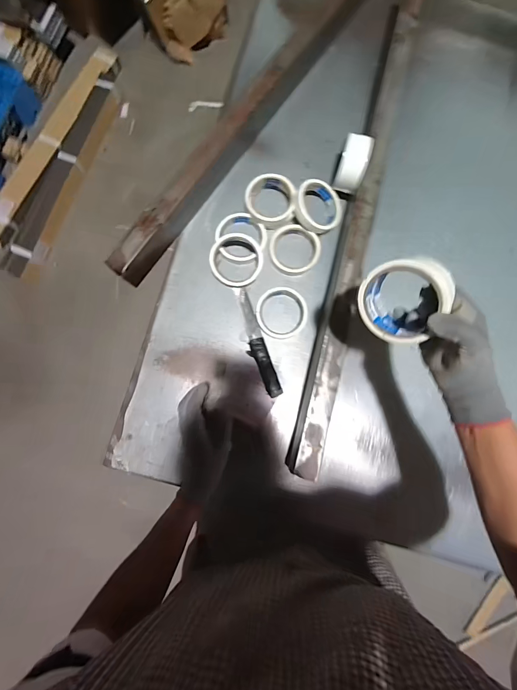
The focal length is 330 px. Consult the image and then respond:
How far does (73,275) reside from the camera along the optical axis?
126.0 centimetres

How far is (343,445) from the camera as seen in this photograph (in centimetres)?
58.3

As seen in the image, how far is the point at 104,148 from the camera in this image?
4.362ft

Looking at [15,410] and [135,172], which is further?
[135,172]

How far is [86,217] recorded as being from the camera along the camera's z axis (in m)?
1.31

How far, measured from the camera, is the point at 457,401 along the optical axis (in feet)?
1.22

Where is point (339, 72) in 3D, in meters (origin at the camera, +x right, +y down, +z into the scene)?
(0.157, -0.525, 0.642)

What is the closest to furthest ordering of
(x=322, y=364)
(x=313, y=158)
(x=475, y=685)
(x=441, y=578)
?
(x=475, y=685) → (x=322, y=364) → (x=313, y=158) → (x=441, y=578)

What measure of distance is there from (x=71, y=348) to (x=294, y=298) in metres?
1.03

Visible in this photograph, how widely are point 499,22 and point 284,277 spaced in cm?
67.8

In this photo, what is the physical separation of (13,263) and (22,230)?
136mm

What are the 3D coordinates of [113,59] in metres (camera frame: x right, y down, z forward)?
(-0.581, -1.150, 1.342)

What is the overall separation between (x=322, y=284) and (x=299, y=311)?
6.5 cm

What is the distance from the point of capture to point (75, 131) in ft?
4.23

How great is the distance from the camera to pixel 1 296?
117.2cm

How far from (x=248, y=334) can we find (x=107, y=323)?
36.72 inches

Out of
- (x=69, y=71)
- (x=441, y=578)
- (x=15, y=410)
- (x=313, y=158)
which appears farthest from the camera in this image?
(x=69, y=71)

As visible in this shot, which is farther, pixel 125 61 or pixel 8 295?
pixel 125 61

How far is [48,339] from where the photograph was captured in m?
1.22

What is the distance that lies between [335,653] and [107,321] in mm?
1309

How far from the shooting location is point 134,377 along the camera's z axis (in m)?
0.57

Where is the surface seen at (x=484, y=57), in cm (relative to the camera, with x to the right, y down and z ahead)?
(45.8, -58.3, 67.7)
